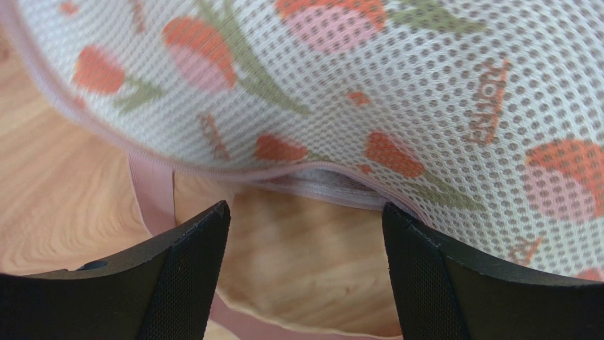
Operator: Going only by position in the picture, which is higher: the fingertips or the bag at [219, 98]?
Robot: In the picture, the bag at [219, 98] appears higher than the fingertips.
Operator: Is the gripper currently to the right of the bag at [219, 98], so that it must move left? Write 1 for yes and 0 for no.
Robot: 1
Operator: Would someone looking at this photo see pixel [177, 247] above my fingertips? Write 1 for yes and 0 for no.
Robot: 0.
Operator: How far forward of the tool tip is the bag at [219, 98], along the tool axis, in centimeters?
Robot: 3.0 cm from the fingertips.
